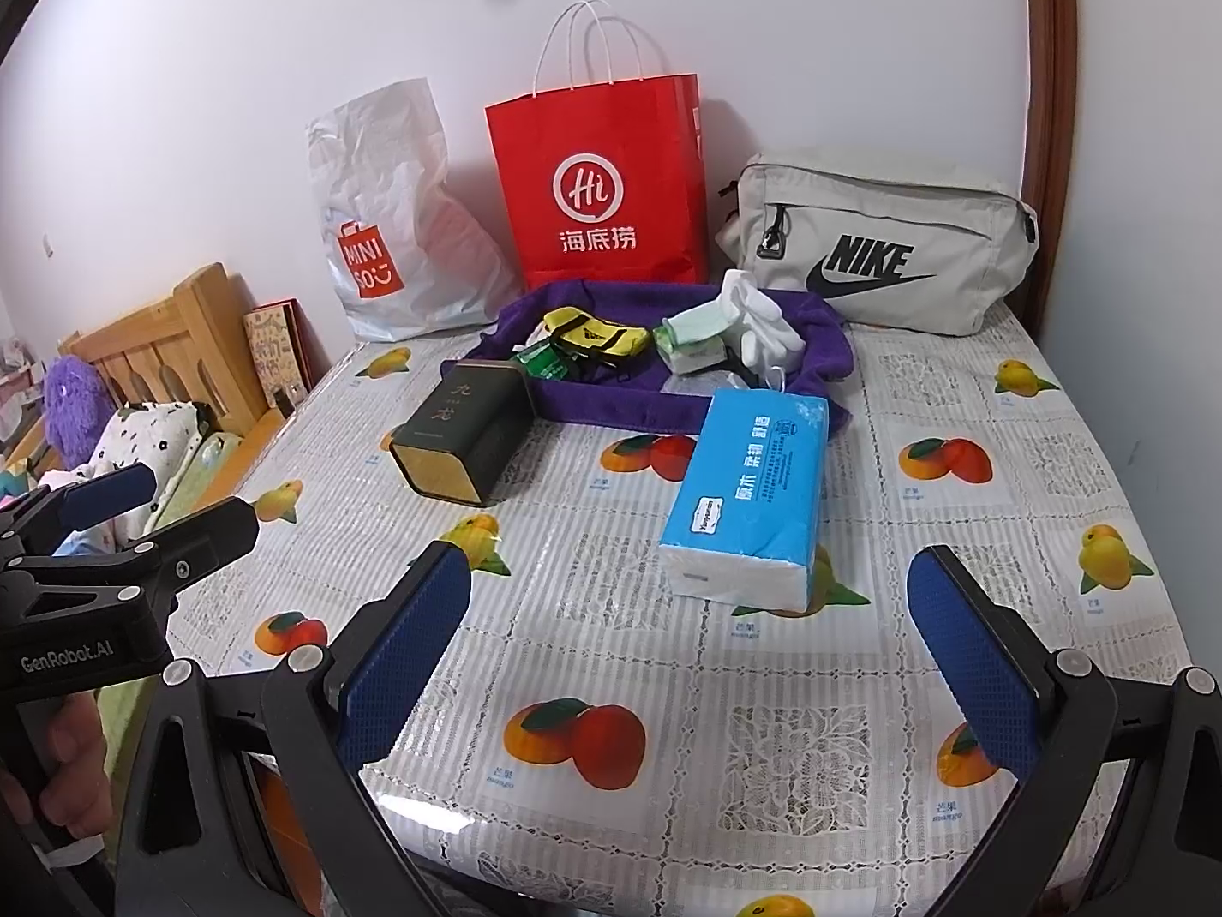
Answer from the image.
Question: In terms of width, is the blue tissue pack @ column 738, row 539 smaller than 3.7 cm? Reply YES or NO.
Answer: NO

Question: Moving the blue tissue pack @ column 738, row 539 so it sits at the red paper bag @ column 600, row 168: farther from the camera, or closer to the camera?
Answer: farther

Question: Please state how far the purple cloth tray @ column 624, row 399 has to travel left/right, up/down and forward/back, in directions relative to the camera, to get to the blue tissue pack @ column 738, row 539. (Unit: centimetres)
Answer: right: 8.4 cm, down: 7.8 cm, back: 16.0 cm

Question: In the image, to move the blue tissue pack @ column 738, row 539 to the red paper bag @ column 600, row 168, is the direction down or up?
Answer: up

